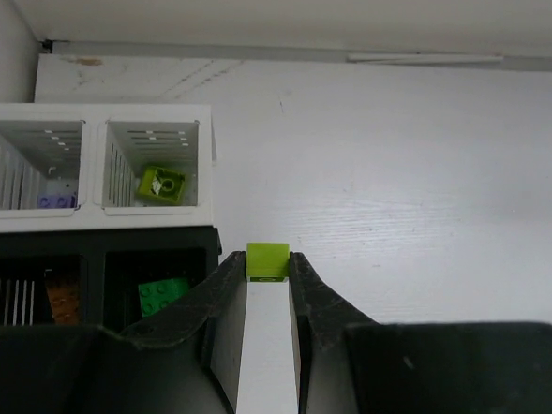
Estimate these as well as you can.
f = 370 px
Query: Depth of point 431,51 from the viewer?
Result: 53.3 cm
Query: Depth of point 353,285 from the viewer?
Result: 42.6 cm
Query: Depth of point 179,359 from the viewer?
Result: 6.0 cm
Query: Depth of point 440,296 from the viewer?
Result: 43.4 cm
